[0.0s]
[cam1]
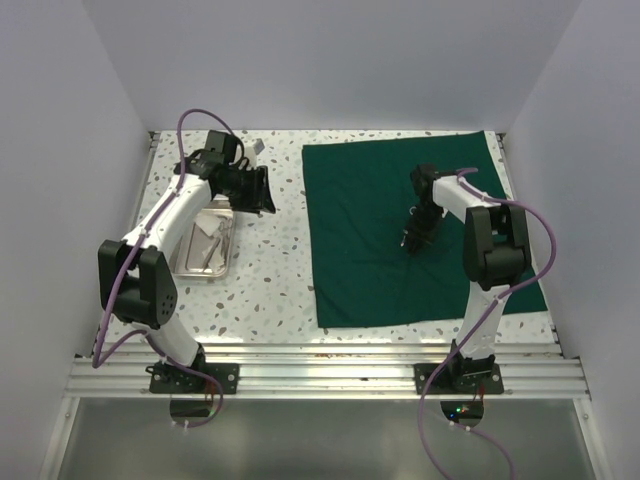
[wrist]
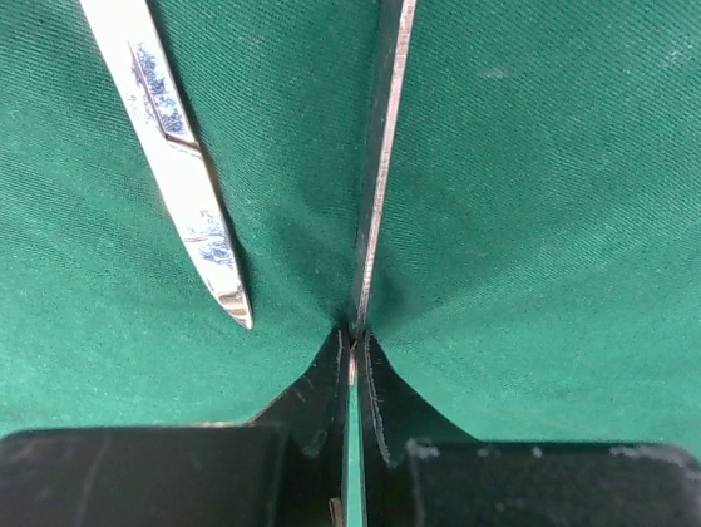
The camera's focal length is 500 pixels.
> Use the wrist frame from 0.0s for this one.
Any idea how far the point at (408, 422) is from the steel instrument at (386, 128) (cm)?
About 5.3 cm.
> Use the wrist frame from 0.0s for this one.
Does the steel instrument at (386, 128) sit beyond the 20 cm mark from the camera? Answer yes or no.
No.
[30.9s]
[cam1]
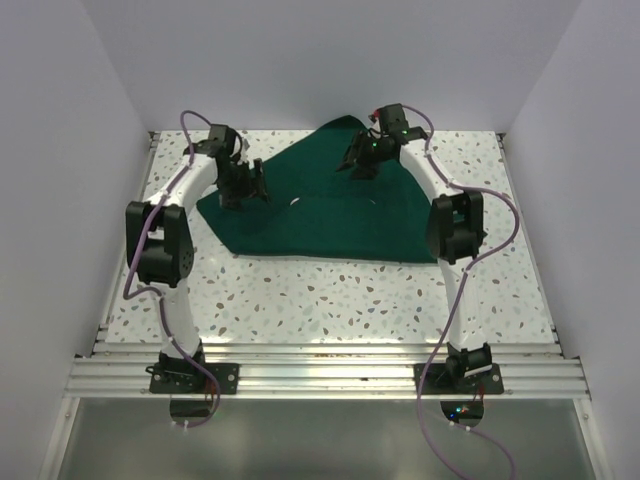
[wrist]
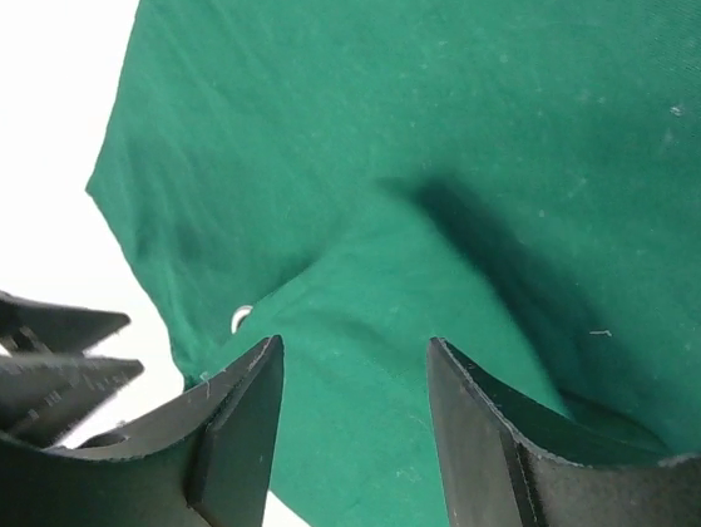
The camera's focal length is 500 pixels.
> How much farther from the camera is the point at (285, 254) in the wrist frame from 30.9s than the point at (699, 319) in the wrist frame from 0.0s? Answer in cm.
16.1 cm.
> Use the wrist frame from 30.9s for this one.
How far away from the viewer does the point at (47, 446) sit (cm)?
About 28.4 cm.
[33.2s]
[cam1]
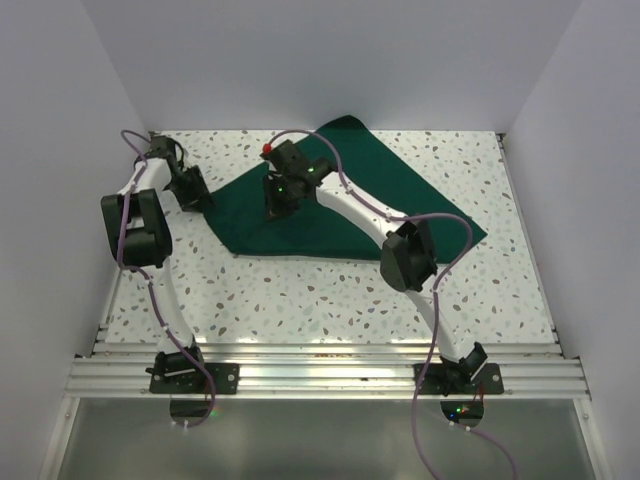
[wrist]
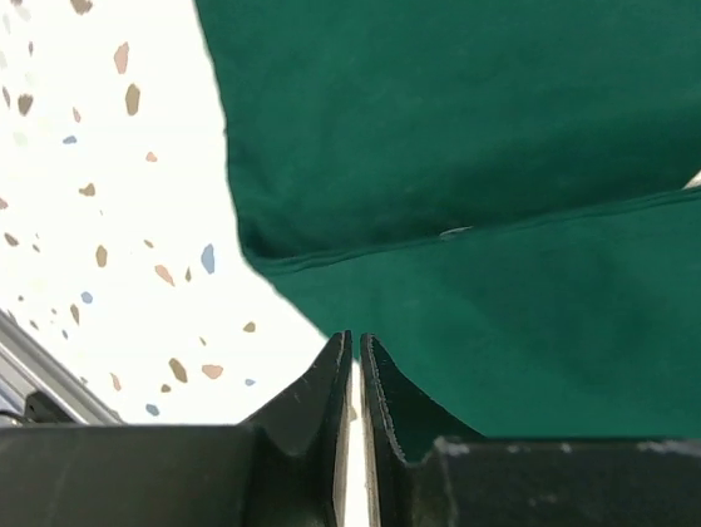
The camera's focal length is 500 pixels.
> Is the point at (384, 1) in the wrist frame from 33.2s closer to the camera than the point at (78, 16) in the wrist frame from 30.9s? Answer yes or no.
Yes.
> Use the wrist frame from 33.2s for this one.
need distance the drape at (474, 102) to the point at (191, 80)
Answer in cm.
About 15.7 cm.
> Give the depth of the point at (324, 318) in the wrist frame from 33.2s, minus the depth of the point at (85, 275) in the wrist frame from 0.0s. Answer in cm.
10.0 cm.
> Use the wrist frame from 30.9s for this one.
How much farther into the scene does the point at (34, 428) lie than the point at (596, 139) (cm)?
About 11.5 cm.
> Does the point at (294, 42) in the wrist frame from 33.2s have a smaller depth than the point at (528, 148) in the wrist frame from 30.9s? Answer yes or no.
No.
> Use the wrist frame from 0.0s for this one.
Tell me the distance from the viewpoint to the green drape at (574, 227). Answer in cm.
About 11.8 cm.
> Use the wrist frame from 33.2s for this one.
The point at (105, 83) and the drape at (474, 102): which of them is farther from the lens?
The point at (105, 83).
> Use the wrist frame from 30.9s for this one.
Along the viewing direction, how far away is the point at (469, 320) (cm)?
About 20.7 cm.
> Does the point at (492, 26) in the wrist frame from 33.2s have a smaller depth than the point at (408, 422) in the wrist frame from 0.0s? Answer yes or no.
No.
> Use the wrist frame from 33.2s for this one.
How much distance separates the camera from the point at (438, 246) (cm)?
About 18.4 cm.
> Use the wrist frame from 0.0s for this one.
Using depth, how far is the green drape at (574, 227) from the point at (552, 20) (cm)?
About 5.1 cm.
